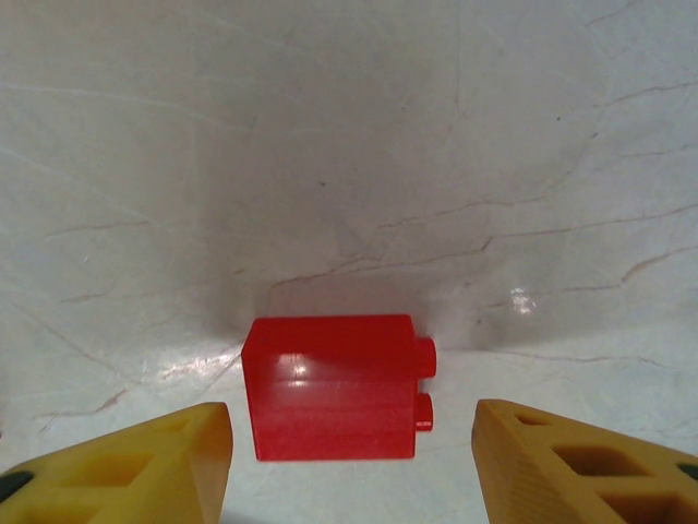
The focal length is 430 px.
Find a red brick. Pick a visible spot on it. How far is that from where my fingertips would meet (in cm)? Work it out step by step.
Where the fingertips would meet: at (350, 425), depth ~ 9.3 cm
Red brick: at (333, 388), depth ~ 9.3 cm
Ahead = object depth - fingertip depth = 9.3 - 9.3 = 0.0 cm
Right of the fingertips ~ -0.4 cm
Down from the fingertips ~ -0.8 cm
Total distance = sqrt(ahead**2 + right**2 + down**2) = sqrt(0.0**2 + (-0.4)**2 + (-0.8)**2) = 0.9 cm
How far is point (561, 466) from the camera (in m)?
0.06
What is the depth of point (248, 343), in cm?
9.5
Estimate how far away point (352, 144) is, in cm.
9.0
